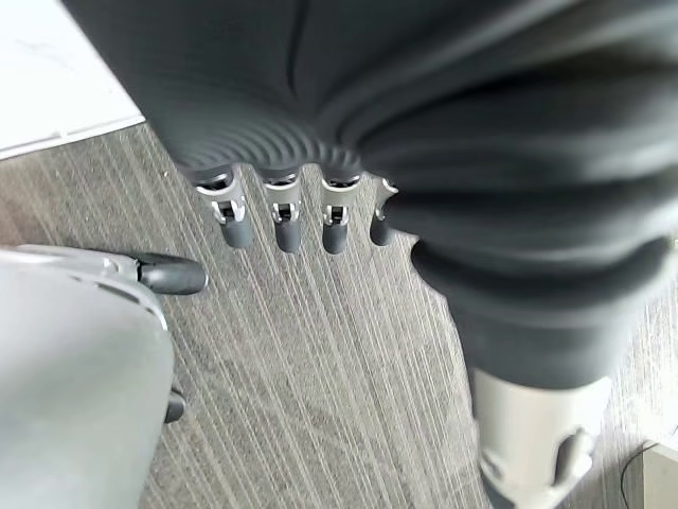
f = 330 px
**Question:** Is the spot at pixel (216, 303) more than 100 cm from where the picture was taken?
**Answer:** no

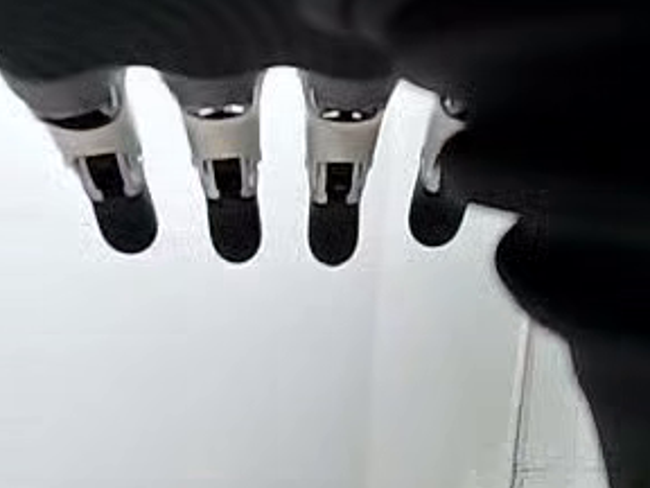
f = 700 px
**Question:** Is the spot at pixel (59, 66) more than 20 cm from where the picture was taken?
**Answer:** no

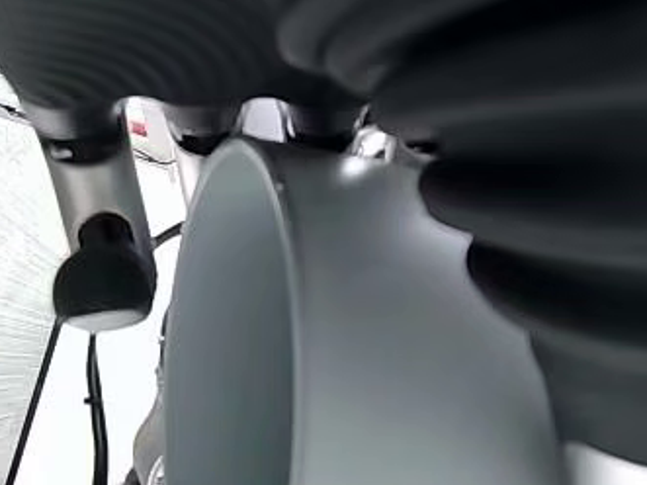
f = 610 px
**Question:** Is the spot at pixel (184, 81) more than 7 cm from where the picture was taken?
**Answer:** yes

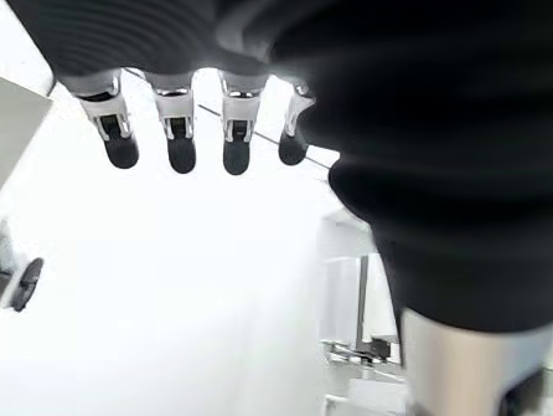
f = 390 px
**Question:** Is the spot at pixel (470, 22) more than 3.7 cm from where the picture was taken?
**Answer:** yes

